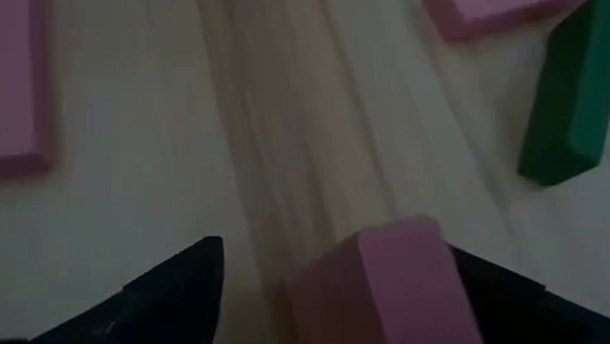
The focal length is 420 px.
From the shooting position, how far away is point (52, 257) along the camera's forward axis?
12.1 cm

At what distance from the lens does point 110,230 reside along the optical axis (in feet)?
0.417

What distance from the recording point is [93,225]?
0.127 metres

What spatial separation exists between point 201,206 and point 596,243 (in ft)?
0.472

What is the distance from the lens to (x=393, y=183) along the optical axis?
0.500 ft

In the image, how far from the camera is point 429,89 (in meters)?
0.169

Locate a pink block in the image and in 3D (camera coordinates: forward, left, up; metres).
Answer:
(383, 305), at (0.063, -0.011, -0.020)

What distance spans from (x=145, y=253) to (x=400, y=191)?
3.46 inches

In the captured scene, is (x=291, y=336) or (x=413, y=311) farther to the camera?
(x=291, y=336)

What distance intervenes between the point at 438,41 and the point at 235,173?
0.102 m

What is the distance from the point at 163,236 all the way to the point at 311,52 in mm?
87

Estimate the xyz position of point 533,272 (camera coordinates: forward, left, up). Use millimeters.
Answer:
(151, -80, -35)

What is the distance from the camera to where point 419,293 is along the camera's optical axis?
64 mm

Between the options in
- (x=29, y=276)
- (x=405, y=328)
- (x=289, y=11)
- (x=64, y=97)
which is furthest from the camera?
(x=289, y=11)

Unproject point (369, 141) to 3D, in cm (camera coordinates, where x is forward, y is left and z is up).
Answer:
(15.6, -2.3, 1.1)

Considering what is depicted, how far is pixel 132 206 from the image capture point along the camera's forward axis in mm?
131

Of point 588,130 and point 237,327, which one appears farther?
point 588,130

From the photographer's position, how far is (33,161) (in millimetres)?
123
